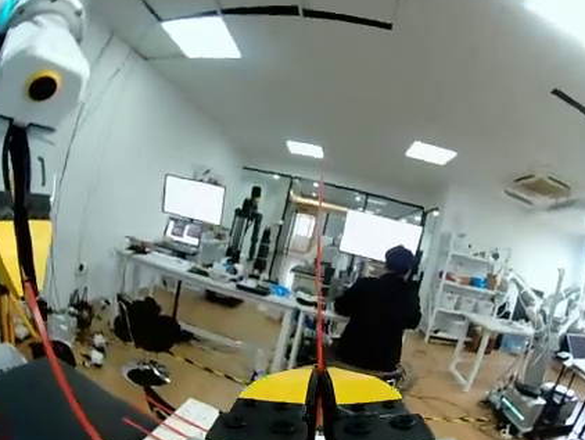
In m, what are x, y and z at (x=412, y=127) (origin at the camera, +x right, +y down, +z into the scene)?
(1.300, -1.053, 2.934)

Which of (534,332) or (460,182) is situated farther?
(460,182)

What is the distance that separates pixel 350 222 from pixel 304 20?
158.0 cm

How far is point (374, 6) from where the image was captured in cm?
137.9

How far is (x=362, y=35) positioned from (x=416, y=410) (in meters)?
2.914

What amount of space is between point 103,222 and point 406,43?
3132mm

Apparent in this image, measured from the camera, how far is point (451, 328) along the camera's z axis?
3926mm

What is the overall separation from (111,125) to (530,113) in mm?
3817

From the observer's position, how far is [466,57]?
1527mm

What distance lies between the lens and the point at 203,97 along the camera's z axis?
3.555m

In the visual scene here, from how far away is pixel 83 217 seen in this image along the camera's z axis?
2284 mm

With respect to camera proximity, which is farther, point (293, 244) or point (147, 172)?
point (293, 244)

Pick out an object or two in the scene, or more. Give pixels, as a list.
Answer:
- tape (71,400)

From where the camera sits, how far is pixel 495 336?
3.567 metres

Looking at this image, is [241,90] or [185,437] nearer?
[185,437]

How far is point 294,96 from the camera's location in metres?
3.035

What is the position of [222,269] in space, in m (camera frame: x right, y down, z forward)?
(-0.505, 0.350, 2.035)

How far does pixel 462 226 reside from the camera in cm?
428.2
